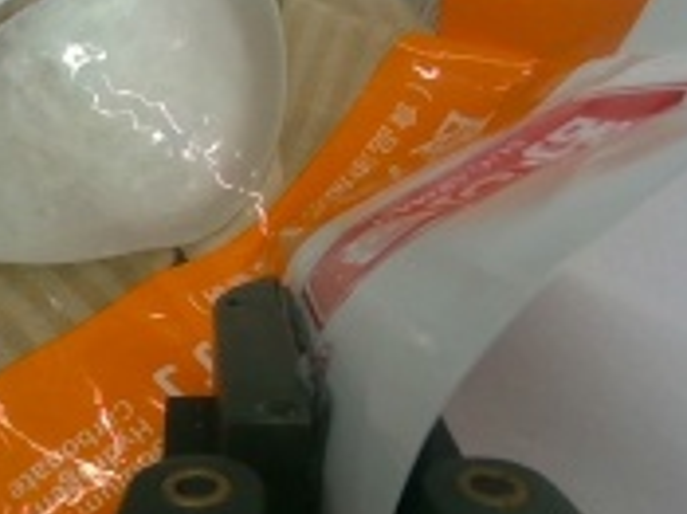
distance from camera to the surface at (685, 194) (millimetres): 184
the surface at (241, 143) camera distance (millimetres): 175
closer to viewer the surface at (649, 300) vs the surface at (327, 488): surface at (327, 488)
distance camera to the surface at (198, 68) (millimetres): 176
